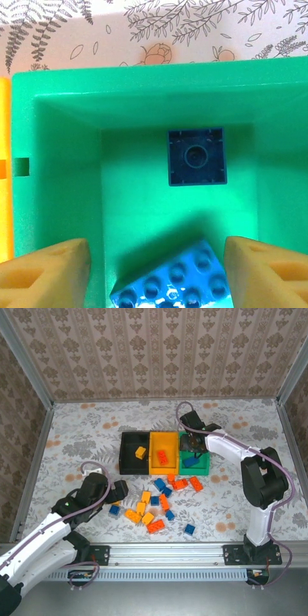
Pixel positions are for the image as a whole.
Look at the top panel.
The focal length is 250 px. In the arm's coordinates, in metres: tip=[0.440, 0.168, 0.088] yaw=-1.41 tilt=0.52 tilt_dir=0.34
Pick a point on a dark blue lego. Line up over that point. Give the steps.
Dark blue lego: at (197, 155)
Spot straight below the gripper: (166, 218)
Gap right in the image ~ 0.019 m
Gap up in the image ~ 0.036 m
Image right, in the arm's axes = (cos(yaw), sin(yaw)) = (cos(-1.41), sin(-1.41)) = (0.160, -0.987)
Image up, in the arm's axes = (-sin(yaw), cos(yaw)) = (0.987, 0.160)
Move = gap right * image right + gap up * image up = 0.019 * (0.160, -0.987) + 0.036 * (0.987, 0.160) = (0.039, -0.013) m
New position = tip + move = (0.440, 0.168) + (0.039, -0.013) = (0.479, 0.155) m
Distance to move = sqrt(0.039**2 + (-0.013)**2) = 0.041 m
Lined up already (within 0.02 m)? 0.041 >= 0.02, so no
